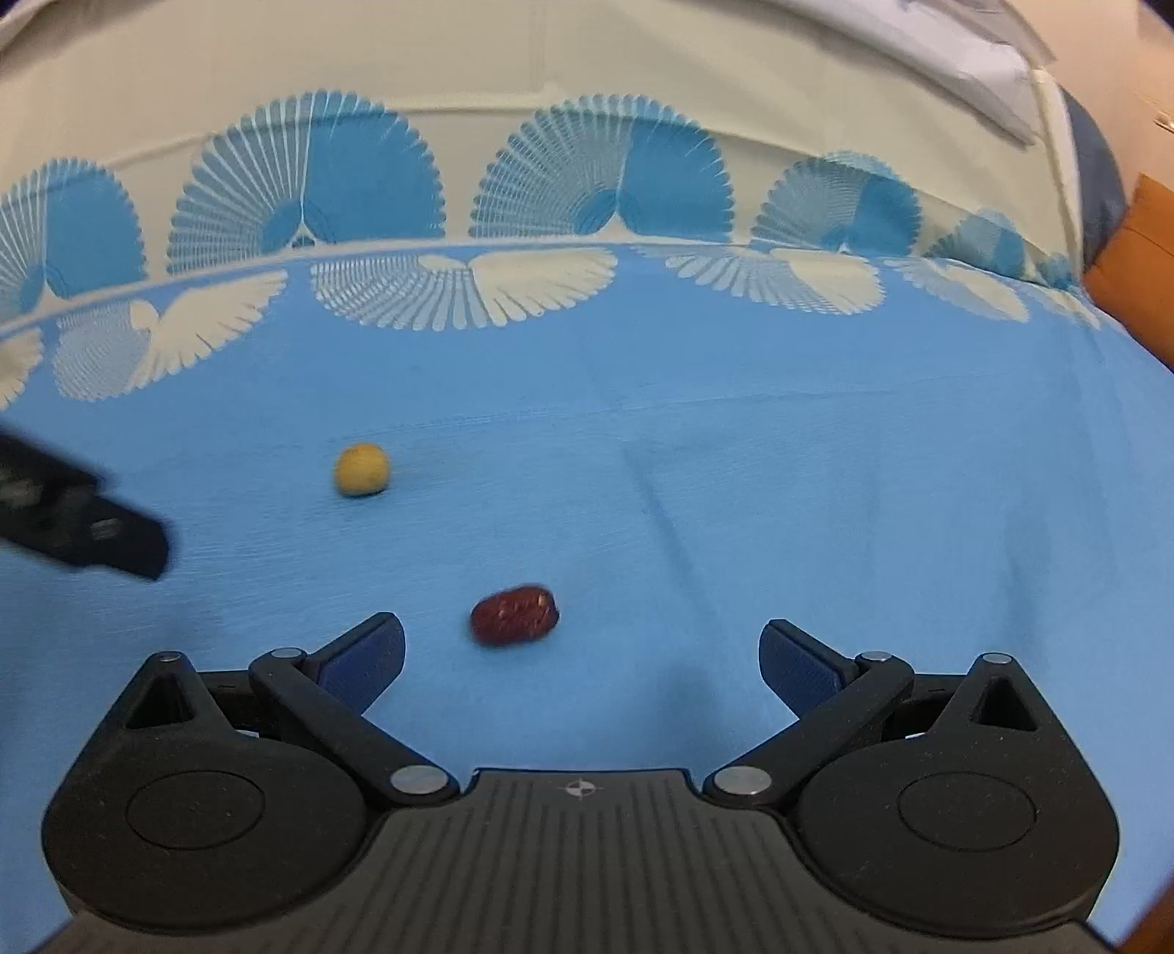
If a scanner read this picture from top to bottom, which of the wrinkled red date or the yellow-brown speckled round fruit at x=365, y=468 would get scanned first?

the yellow-brown speckled round fruit

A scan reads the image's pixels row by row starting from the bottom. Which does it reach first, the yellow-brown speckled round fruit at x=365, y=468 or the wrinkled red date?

the wrinkled red date

